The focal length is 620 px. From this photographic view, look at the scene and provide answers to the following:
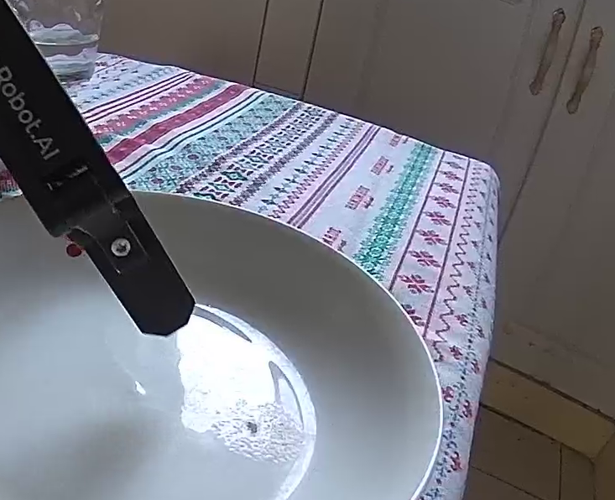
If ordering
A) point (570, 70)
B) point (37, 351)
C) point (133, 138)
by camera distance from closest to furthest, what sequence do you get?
point (37, 351) < point (133, 138) < point (570, 70)

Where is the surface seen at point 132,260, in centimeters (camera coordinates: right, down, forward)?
(-4.3, 0.2, 15.3)

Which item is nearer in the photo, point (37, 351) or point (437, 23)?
point (37, 351)

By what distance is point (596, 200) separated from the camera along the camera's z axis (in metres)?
0.933

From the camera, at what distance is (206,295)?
0.705ft

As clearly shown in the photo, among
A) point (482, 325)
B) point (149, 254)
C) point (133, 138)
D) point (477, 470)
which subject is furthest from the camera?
point (477, 470)

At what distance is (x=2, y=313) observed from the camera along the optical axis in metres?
0.183

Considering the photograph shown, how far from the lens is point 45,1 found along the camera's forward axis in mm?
433

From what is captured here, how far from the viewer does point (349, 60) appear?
3.230 feet

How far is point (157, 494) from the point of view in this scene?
14.4 cm

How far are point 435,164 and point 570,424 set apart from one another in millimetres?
826

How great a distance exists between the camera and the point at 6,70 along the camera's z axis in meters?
0.120

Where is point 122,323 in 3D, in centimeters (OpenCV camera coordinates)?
(-6.0, 2.3, 19.6)

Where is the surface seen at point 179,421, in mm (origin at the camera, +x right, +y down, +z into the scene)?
(-35, 48, 168)

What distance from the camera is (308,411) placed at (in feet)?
0.594

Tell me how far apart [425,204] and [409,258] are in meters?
0.081

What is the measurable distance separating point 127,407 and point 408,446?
79mm

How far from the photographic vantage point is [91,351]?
18.2cm

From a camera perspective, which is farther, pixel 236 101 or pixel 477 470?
pixel 477 470

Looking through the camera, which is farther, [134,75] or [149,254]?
[134,75]

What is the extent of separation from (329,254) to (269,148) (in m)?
0.223

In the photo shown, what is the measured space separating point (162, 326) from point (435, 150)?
0.383m

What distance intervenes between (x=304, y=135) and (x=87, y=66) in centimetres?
19.0
